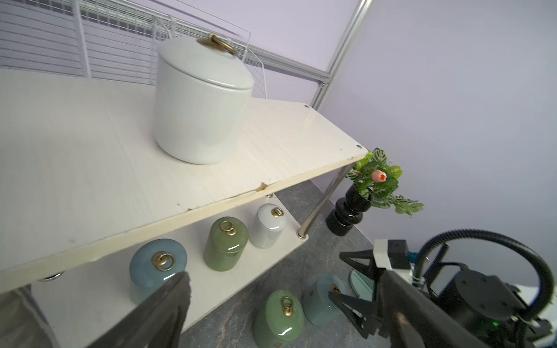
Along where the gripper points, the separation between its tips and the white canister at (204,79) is 0.084 m.
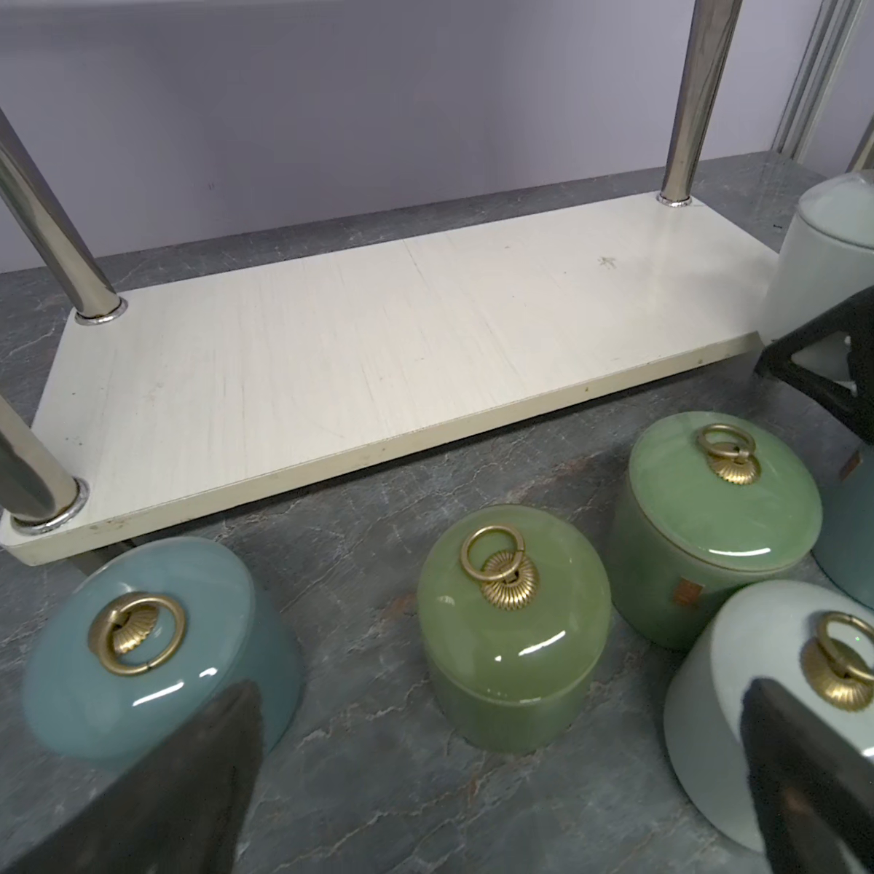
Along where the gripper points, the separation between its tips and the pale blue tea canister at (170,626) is 0.061 m.
